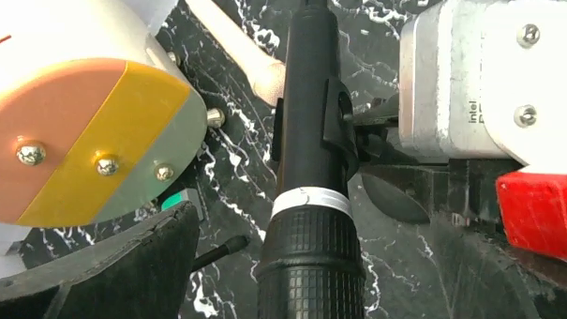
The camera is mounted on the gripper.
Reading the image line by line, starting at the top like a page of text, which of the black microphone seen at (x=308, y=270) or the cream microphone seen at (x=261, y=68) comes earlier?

the cream microphone

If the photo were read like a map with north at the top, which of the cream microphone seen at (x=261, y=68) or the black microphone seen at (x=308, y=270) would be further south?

the black microphone

